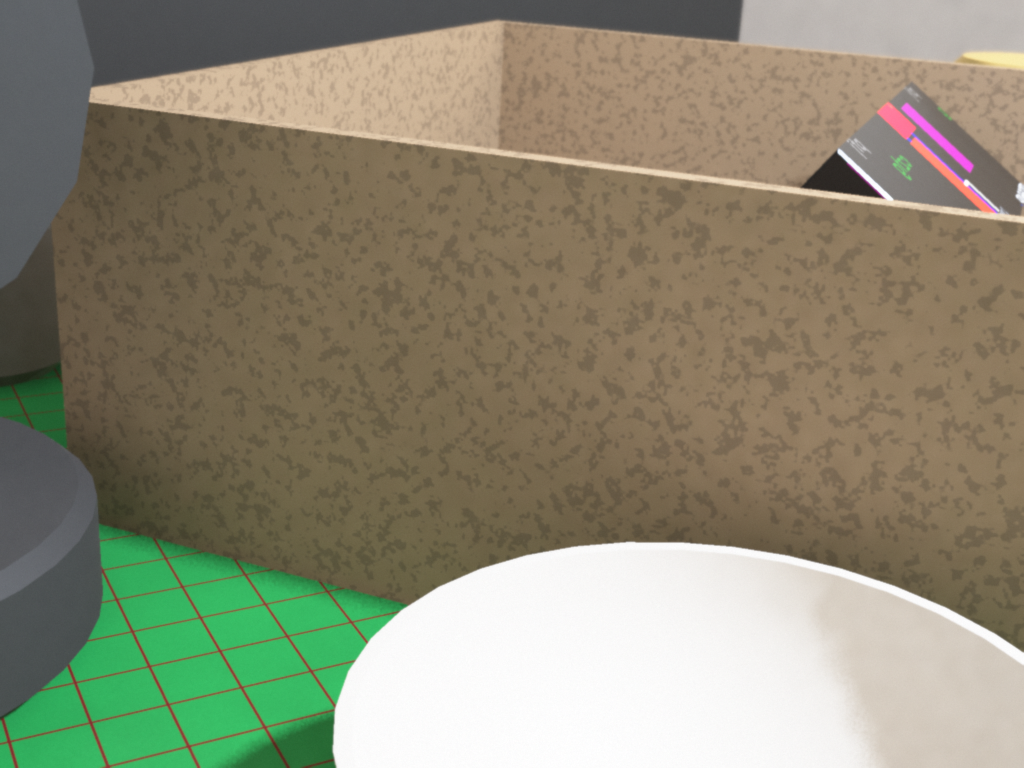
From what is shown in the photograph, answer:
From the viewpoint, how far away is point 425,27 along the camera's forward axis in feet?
2.81

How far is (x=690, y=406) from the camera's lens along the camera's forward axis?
0.30 m

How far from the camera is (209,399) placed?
0.35 meters

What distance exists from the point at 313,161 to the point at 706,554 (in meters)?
0.13

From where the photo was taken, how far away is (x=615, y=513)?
312 millimetres

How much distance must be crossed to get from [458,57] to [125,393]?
0.26 m

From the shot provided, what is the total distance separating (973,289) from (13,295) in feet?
1.08

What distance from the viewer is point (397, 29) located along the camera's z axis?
84.7cm

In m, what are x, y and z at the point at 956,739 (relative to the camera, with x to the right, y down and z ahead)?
(0.086, 0.069, 0.256)

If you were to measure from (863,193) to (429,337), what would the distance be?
129mm

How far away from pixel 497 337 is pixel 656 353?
1.52 inches

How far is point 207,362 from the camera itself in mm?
345

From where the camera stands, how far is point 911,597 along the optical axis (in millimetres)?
267

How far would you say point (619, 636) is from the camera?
282 millimetres

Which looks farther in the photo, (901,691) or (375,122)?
(375,122)

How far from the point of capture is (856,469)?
28.6 cm

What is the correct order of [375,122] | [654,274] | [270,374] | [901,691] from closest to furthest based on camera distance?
[901,691]
[654,274]
[270,374]
[375,122]

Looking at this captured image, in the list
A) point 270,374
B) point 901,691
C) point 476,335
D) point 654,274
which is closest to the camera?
point 901,691

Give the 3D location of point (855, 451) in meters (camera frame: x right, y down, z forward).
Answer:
(0.074, 0.015, 0.285)

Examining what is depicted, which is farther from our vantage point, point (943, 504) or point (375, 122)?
point (375, 122)

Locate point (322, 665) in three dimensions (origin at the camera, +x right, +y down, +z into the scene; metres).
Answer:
(-0.045, 0.067, 0.315)

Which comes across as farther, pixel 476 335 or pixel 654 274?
pixel 476 335

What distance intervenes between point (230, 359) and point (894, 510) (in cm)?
16.9
